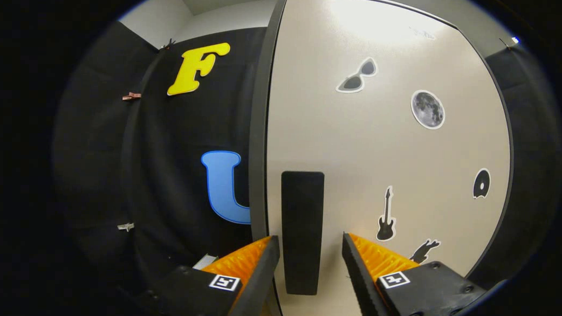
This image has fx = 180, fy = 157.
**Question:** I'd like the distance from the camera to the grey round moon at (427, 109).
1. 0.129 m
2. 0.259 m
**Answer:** 1

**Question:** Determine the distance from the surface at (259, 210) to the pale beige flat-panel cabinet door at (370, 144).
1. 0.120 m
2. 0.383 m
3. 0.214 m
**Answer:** 1

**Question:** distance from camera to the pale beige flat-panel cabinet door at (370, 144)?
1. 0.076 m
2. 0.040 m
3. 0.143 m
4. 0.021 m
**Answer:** 3

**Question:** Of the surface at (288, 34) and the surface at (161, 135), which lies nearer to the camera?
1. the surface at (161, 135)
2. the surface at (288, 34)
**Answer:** 2

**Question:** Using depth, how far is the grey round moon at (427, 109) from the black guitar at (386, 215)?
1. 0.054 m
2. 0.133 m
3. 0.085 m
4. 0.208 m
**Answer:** 2

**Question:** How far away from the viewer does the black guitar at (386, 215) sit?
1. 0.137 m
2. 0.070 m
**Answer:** 1

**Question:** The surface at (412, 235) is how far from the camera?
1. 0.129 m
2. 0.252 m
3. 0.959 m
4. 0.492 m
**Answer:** 1

